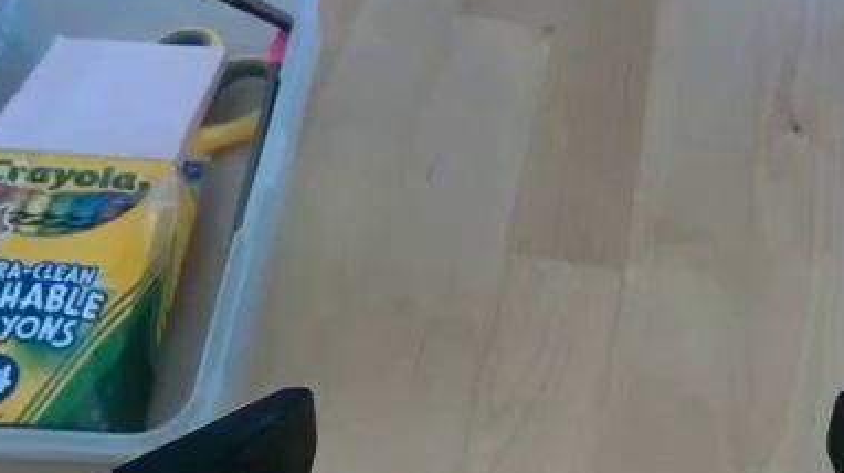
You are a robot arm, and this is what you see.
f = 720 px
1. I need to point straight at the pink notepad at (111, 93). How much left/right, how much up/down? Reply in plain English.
Jog 6.8 inches to the left and 1.5 inches up.
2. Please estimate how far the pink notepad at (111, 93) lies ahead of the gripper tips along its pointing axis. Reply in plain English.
It's 8.2 inches.
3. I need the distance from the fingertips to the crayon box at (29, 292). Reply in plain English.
The fingertips are 7.9 inches from the crayon box at (29, 292).
